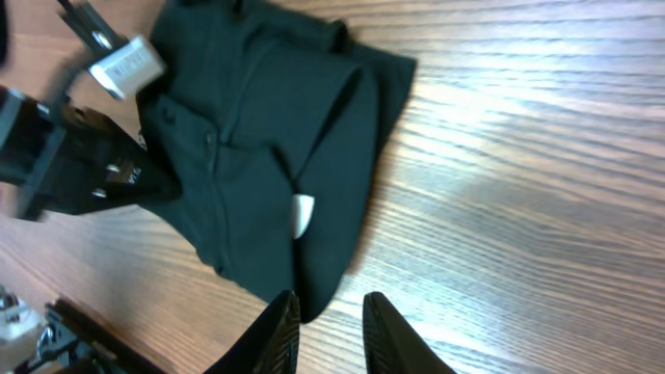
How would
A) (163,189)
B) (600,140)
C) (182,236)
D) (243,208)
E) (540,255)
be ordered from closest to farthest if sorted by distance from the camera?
(600,140)
(540,255)
(243,208)
(163,189)
(182,236)

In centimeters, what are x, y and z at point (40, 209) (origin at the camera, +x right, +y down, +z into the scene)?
(-18.0, 1.5, 20.8)

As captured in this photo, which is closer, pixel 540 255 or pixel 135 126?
pixel 540 255

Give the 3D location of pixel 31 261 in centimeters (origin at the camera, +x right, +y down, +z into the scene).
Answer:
(-46.9, 11.9, 52.6)

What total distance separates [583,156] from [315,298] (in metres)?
0.186

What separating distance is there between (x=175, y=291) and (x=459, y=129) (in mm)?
334

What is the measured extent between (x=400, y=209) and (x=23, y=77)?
52.8 cm

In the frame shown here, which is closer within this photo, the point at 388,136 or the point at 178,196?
the point at 388,136

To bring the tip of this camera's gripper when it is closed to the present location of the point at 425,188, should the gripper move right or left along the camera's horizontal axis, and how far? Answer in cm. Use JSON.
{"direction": "right", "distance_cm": 6.5}

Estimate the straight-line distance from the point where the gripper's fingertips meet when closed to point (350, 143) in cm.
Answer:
13.2

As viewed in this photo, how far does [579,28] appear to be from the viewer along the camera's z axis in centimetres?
17.6

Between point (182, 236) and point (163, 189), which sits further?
point (182, 236)

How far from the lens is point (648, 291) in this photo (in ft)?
0.593

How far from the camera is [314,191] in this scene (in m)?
0.229

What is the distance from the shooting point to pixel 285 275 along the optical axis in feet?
0.759

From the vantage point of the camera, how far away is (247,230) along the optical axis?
0.245 meters

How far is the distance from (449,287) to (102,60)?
0.275 metres

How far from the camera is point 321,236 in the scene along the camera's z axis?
0.232 meters

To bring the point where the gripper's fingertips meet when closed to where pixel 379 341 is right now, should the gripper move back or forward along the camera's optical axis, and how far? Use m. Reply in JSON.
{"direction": "back", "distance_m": 0.023}

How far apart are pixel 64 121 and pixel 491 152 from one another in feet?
0.864

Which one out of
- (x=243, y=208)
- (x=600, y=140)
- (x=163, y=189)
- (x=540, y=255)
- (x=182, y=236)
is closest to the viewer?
(x=600, y=140)

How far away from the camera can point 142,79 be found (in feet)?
0.783

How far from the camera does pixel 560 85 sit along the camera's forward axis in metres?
0.184

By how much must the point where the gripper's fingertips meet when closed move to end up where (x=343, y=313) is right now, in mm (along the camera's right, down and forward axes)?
(11, 68, 178)

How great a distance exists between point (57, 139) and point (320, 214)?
0.551ft

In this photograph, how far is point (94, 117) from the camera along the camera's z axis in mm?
228

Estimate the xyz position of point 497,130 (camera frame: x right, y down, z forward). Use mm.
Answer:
(101, -33, 201)
